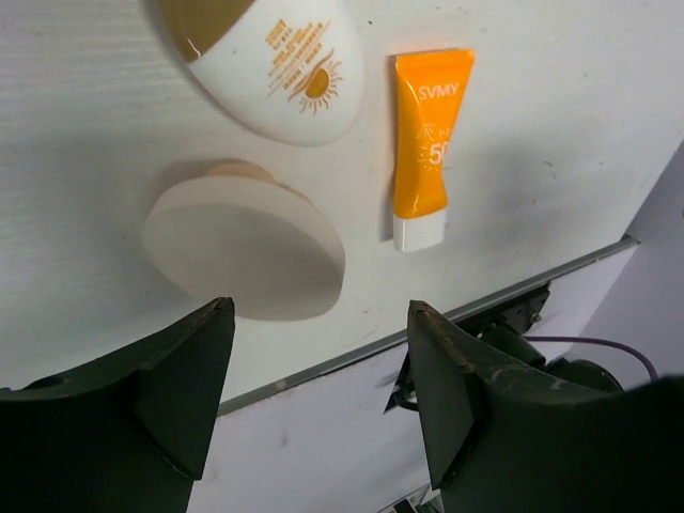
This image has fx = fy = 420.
Q: closer to camera: point (516, 207) or point (354, 471)? Answer in JSON.
A: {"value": "point (516, 207)"}
Q: closer to camera: point (148, 75) or point (174, 410)? Answer in JSON.
A: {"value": "point (174, 410)"}
Q: closer to camera: point (144, 47) or point (634, 174)? Answer in JSON.
A: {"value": "point (144, 47)"}
